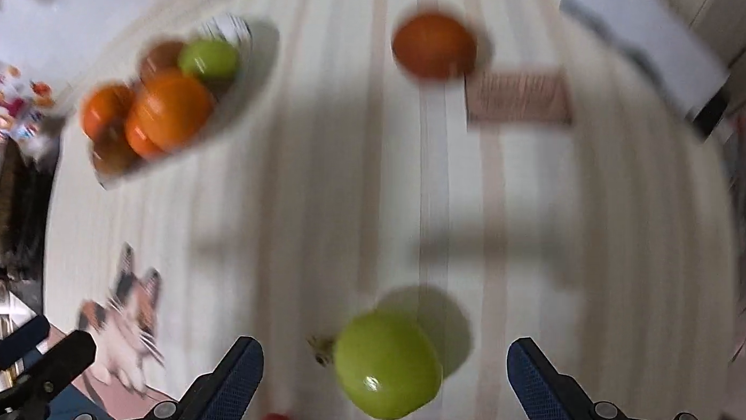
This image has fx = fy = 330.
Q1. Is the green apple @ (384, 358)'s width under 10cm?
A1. yes

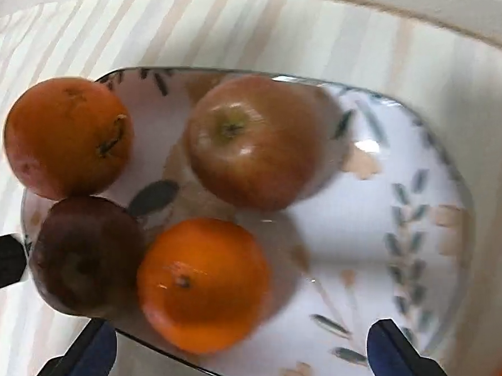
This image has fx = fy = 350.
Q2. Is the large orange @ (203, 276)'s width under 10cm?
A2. yes

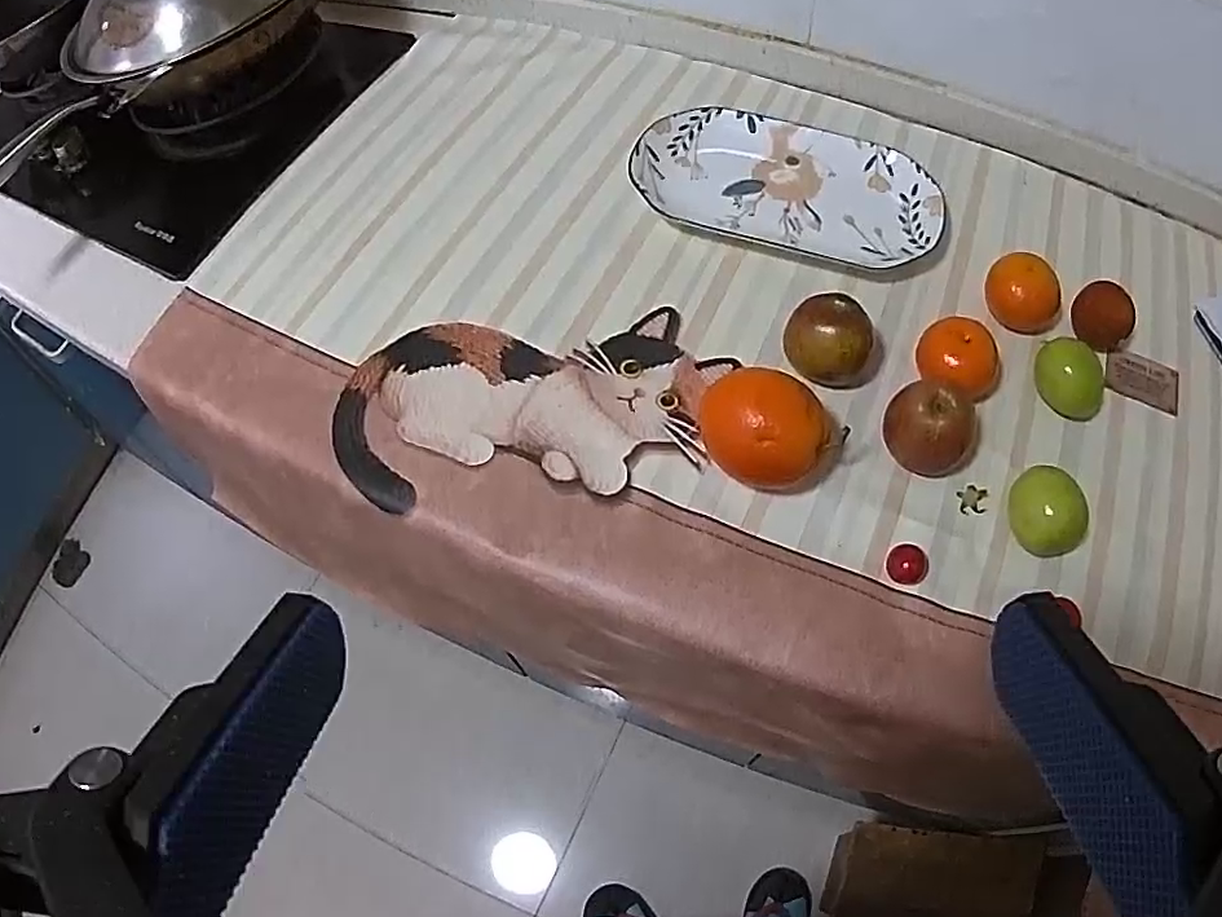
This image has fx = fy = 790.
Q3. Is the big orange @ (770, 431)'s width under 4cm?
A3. no

